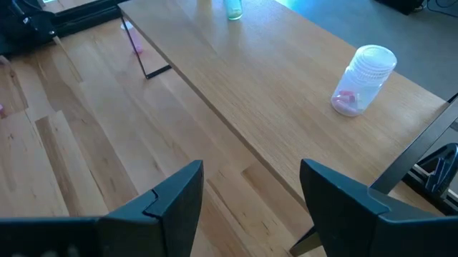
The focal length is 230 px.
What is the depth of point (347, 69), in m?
0.213
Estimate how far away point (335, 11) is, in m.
2.137
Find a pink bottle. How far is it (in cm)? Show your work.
Position in the image: (363, 81)
Opposite edges: (345, 70), (379, 90)
Size in pixels = √((379 - 345)² + (90 - 70)²) = 39 px
Actual size ≈ 3.5 cm
Depth = focal length · actual size / size in pixels = 230 · 3.5 / 39 = 20.6 cm
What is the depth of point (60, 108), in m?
0.415
